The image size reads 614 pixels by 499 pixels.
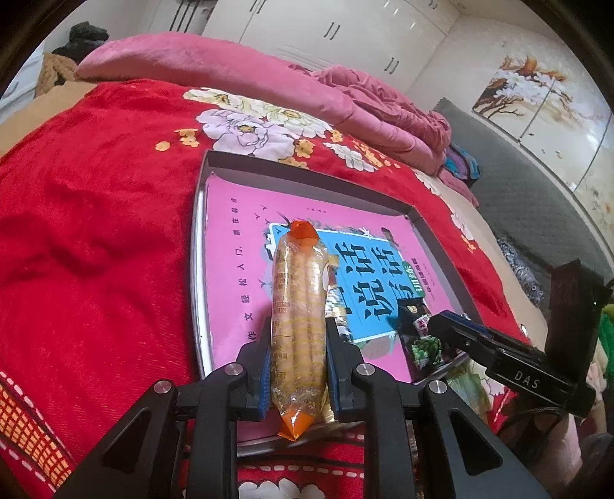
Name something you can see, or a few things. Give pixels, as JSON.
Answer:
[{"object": "long clear biscuit-stick packet", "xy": [298, 326]}]

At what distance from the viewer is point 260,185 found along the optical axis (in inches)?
9.06

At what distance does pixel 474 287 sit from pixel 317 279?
37.6cm

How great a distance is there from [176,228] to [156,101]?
0.956 feet

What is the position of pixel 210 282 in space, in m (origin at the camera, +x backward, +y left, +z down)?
(-0.146, 0.060, 0.013)

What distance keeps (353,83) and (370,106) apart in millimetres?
306

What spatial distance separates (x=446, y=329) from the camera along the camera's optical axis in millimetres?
155

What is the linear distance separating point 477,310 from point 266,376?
28.3cm

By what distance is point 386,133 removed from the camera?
63.9 centimetres

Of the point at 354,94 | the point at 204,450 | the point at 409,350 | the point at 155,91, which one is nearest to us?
the point at 204,450

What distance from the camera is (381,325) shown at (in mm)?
191

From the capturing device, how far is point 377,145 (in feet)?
2.17

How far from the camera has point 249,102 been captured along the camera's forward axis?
0.39m

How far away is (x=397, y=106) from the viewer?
0.66m

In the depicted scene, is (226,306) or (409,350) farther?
(409,350)

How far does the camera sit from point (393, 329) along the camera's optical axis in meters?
0.19

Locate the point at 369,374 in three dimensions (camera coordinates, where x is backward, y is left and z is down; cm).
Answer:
(-7.4, -2.4, 3.9)

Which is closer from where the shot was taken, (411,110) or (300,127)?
(300,127)
